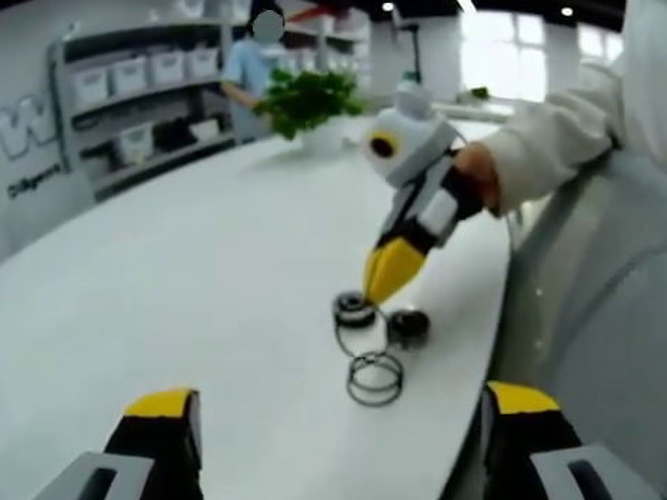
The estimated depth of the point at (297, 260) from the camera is 0.403 metres.
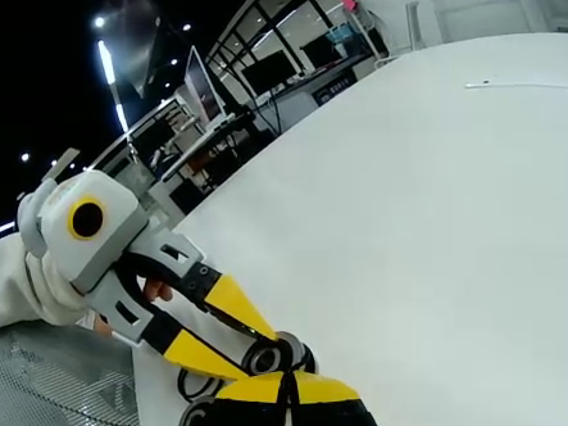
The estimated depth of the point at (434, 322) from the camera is 0.111 metres.
